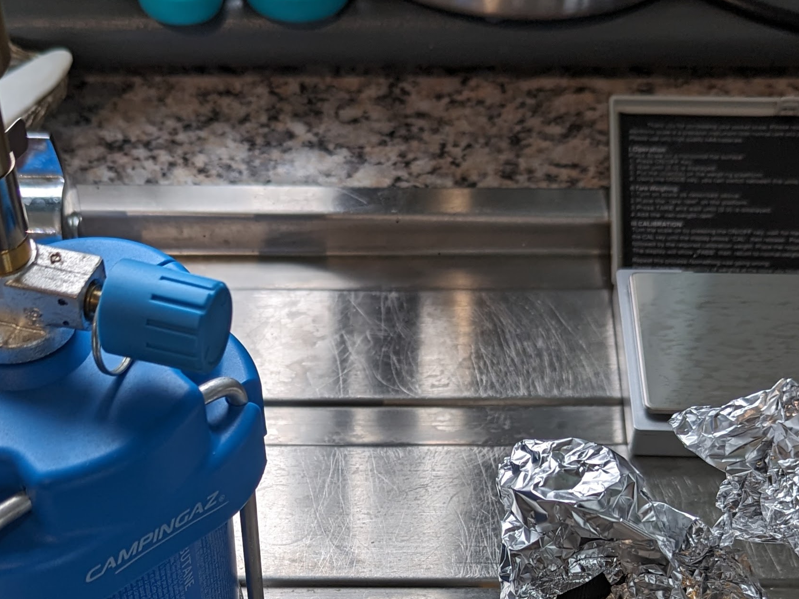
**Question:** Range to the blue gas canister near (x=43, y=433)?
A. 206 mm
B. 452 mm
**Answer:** B. 452 mm

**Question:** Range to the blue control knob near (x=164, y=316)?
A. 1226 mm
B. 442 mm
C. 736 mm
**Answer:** B. 442 mm

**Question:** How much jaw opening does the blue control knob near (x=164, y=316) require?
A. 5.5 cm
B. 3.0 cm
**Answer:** B. 3.0 cm

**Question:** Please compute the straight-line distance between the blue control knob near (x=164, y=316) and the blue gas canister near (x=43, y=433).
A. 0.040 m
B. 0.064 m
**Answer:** A. 0.040 m

